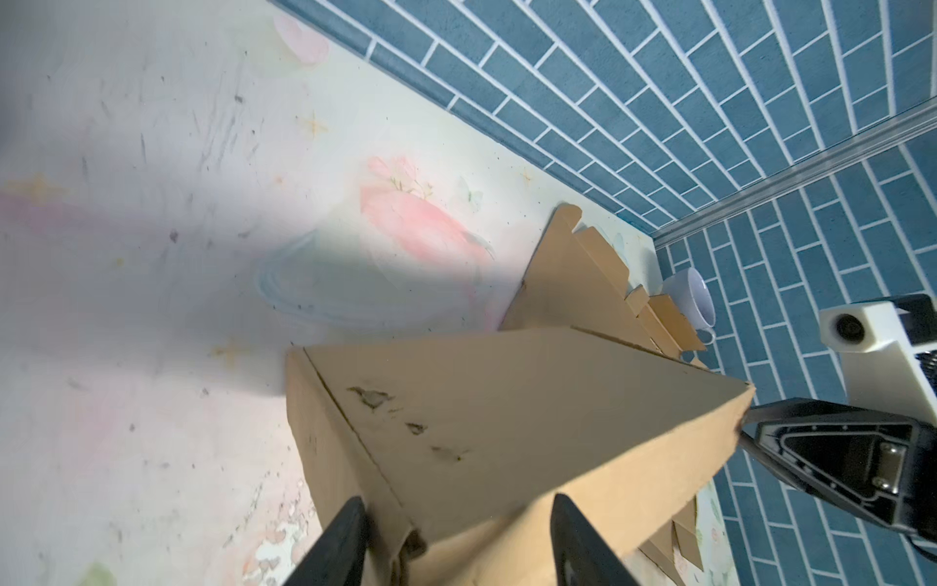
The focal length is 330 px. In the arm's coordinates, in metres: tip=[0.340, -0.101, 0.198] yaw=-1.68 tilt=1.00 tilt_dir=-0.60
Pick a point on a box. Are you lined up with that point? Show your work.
Box: at (454, 428)
Going straight down, the gripper lands at: (452, 510)
Gap right in the image ≈ 0.017 m
Gap up in the image ≈ 0.023 m
Image right, in the arm's axes = (cos(yaw), sin(yaw)) = (cos(-1.68), sin(-1.68)) = (-0.109, -0.994)
Image up, in the arm's axes = (-sin(yaw), cos(yaw)) = (0.994, -0.109)
Move = gap right * image right + gap up * image up = 0.017 * (-0.109, -0.994) + 0.023 * (0.994, -0.109) = (0.021, -0.019) m
Target = tip + move = (0.340, -0.101) + (0.021, -0.019) = (0.361, -0.120) m
Length of the move = sqrt(0.021^2 + (-0.019)^2) = 0.028 m
Lined up (within 0.02 m)? 0.028 >= 0.02, so no
